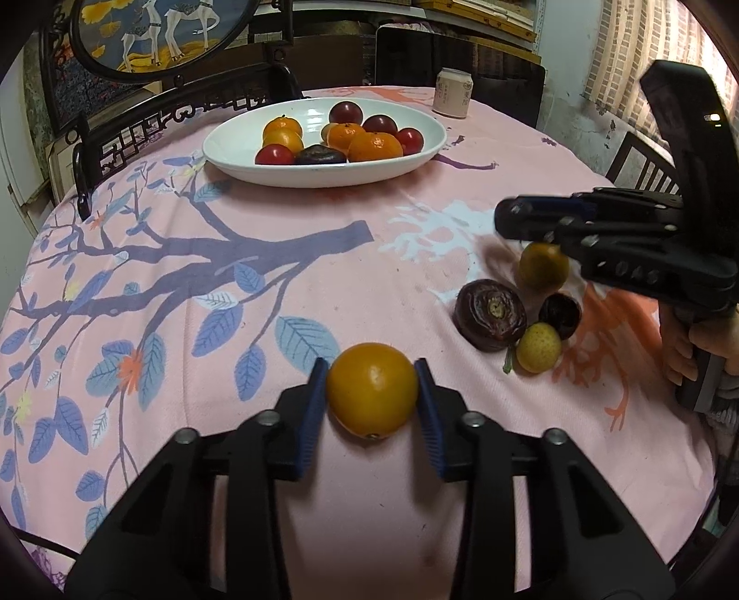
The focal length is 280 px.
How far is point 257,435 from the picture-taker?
0.069 metres

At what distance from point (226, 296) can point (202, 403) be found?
0.064 metres

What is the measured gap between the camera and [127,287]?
148mm

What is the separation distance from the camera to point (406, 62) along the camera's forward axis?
2.058 meters

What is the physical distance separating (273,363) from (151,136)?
0.415 meters

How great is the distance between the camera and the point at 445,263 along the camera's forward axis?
0.177 m

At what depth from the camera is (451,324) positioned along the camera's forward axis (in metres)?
0.145

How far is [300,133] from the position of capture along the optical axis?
0.251m

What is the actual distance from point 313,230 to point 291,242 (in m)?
0.019

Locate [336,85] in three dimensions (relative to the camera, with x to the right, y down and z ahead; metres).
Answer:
(-0.137, -0.850, 0.929)

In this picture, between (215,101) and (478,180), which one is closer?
(478,180)

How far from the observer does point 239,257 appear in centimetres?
16.9

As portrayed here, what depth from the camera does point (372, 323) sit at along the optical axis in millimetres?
146

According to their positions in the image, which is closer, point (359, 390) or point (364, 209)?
point (359, 390)

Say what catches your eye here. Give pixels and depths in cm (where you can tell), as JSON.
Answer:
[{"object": "white oval plate", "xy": [222, 153]}, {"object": "orange fruit", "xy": [372, 397], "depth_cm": 9.5}, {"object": "yellow-green fruit", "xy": [544, 266], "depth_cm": 14.6}, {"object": "pale drink can", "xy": [451, 93], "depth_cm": 38.2}]

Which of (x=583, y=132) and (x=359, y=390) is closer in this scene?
(x=359, y=390)

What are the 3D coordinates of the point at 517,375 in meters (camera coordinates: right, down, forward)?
(0.078, 0.043, 0.130)

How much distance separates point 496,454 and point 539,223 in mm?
131
